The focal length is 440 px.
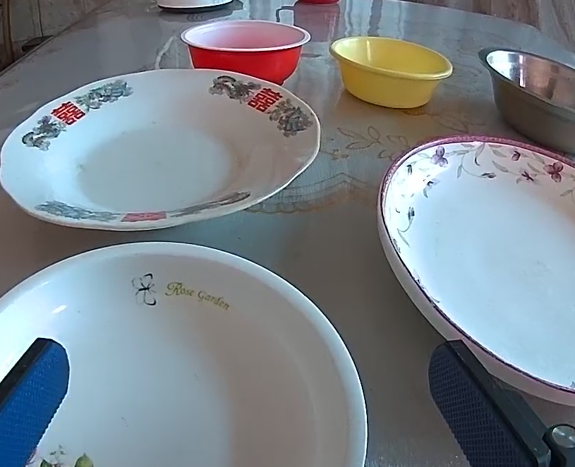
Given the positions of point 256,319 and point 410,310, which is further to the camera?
point 410,310

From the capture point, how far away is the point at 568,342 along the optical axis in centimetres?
17.9

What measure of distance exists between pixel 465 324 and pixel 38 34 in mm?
2409

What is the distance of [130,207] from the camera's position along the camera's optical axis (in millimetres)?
234

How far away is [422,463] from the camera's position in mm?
143

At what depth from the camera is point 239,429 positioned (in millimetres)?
144

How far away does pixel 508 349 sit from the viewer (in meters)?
0.178

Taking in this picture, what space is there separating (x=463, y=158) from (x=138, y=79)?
0.252 m

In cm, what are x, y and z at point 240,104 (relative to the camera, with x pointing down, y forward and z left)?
(-9.3, 30.3, 3.3)

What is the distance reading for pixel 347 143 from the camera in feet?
1.042

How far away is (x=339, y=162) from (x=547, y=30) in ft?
5.999

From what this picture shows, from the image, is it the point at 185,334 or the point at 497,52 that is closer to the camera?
the point at 185,334

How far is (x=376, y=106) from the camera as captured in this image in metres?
0.374

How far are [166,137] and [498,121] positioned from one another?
305 mm

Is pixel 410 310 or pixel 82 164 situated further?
pixel 82 164

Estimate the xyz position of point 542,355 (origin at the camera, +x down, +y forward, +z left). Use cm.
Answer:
(5.8, 17.4, -12.2)

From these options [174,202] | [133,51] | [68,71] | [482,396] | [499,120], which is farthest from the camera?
[133,51]

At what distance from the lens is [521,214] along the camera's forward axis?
0.254 meters

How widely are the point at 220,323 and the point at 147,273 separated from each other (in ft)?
0.126

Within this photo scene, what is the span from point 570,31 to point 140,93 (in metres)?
2.013

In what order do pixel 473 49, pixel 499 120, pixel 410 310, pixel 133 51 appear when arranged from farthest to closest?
pixel 473 49 > pixel 133 51 > pixel 499 120 > pixel 410 310

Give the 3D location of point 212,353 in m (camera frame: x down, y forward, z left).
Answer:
(0.048, 0.167, 0.029)

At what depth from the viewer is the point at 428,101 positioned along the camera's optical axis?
39.3cm
